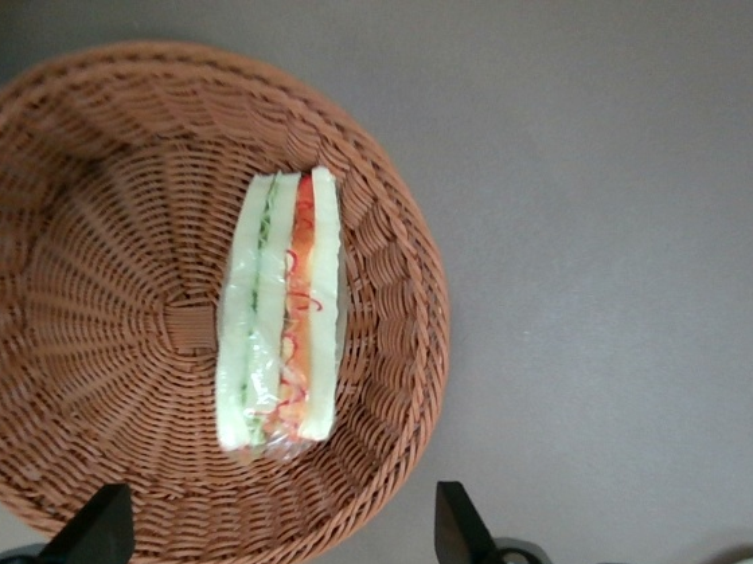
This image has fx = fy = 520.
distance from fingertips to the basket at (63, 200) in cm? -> 23.9 cm
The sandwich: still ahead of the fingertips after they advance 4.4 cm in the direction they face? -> Yes
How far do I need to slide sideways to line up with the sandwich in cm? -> 1.7 cm left
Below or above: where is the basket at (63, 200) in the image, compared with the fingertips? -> Above
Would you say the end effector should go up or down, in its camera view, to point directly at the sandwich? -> Up
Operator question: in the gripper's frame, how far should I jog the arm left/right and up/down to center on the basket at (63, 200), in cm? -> 15.1 cm left; 10.2 cm up
